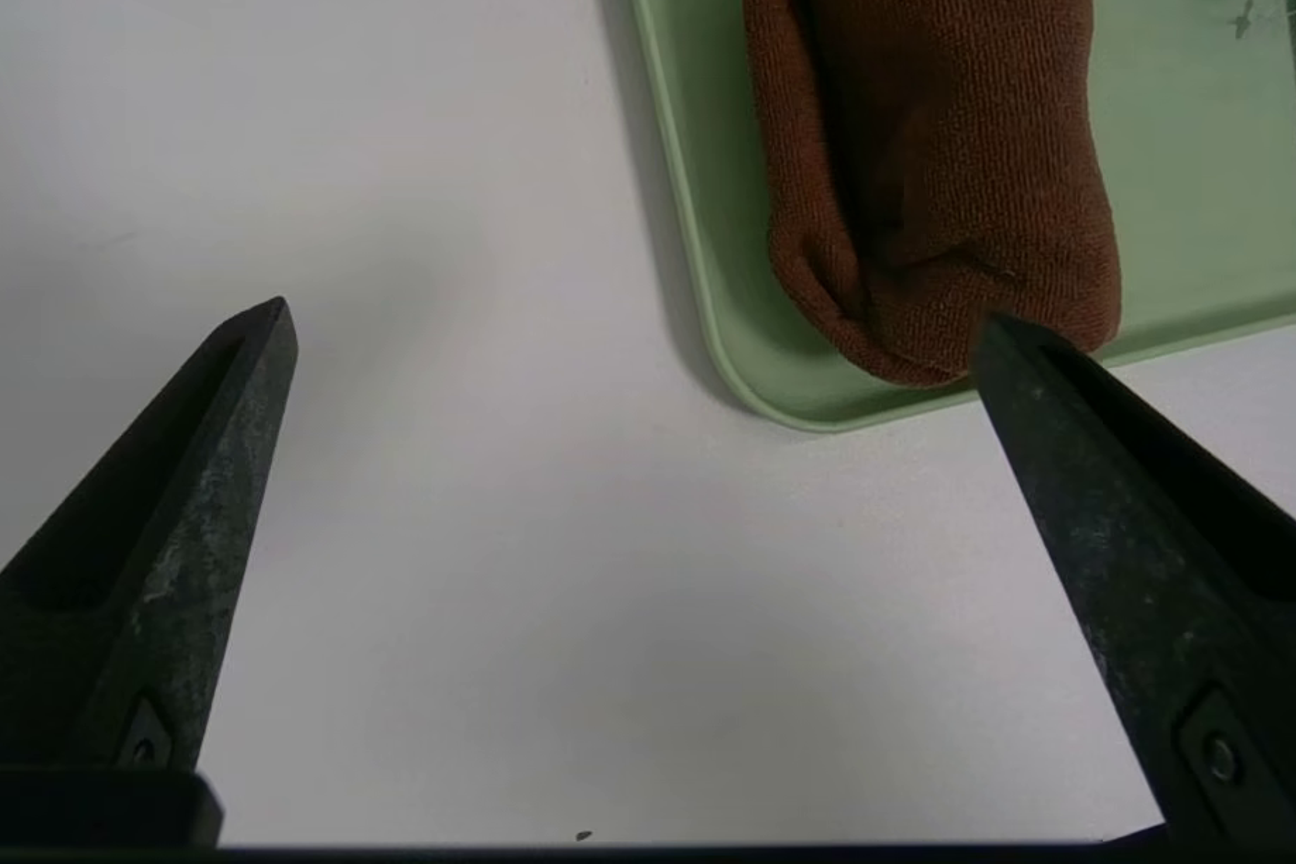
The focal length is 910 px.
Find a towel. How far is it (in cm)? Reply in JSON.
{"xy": [937, 116], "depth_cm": 20.1}
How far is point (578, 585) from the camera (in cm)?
25.2
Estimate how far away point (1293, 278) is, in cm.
27.9
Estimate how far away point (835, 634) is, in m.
0.262
